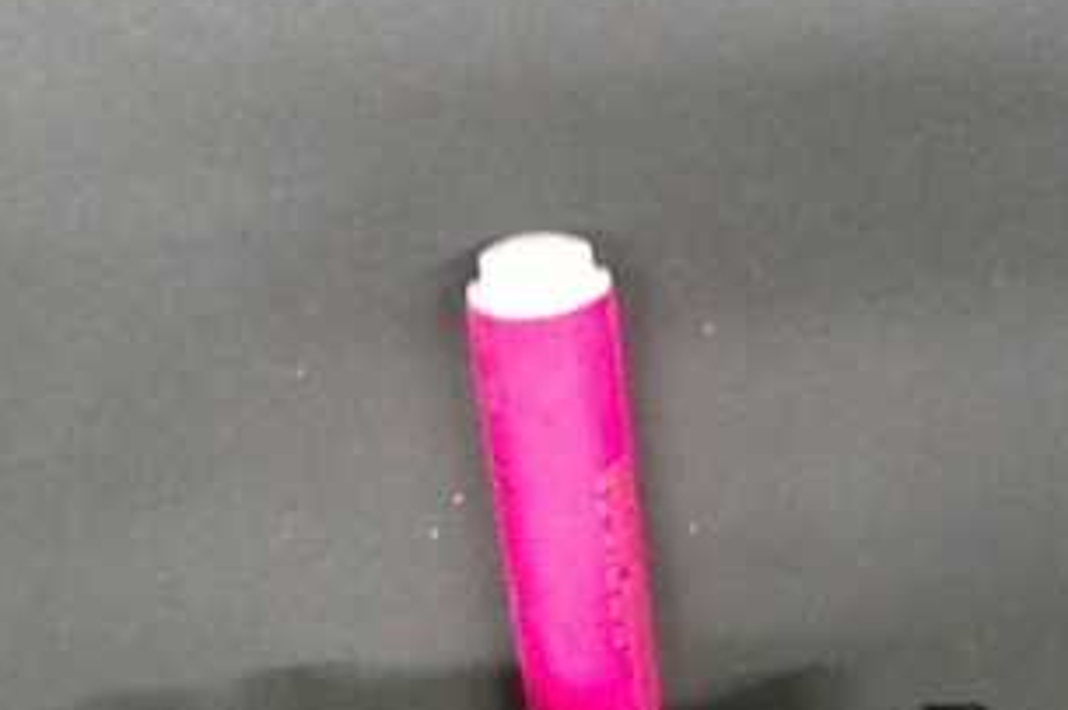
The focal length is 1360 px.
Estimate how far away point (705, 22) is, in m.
0.15
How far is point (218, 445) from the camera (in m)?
0.15
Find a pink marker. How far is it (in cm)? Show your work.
Location: (583, 606)
Edges: (524, 691), (656, 674)
Span in the image = √((656 − 524)² + (691 − 674)²) = 133 px
Actual span ≈ 1.5 cm
Depth = focal length × actual span / span in the image = 1360 × 1.5 / 133 = 15.3 cm
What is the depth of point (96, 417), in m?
0.15
